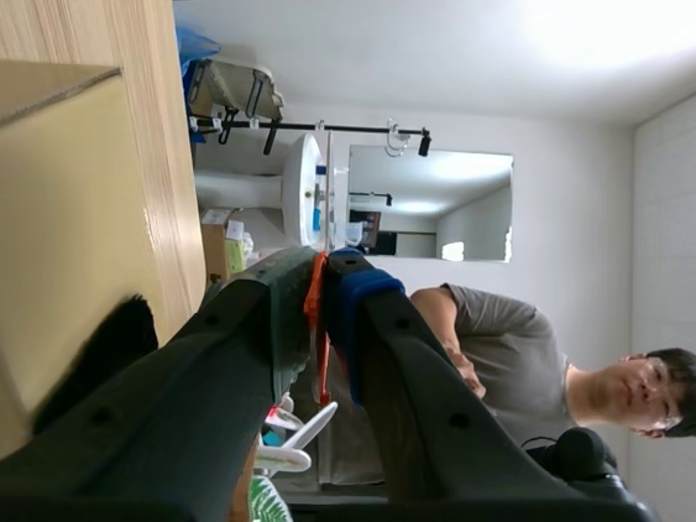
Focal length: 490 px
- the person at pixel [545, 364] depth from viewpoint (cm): 104
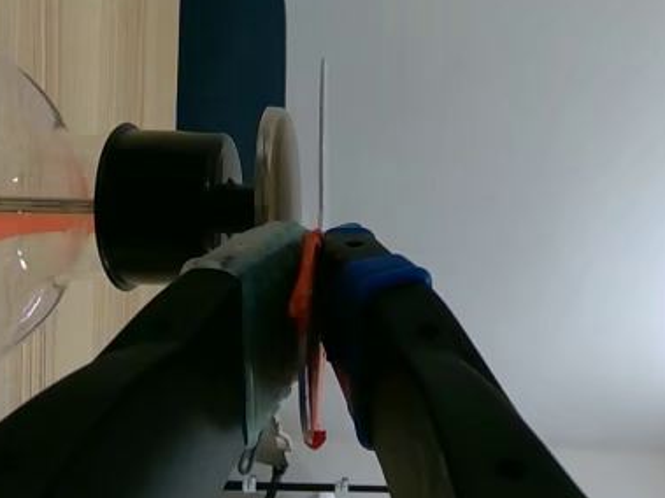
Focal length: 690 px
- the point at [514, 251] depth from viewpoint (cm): 157
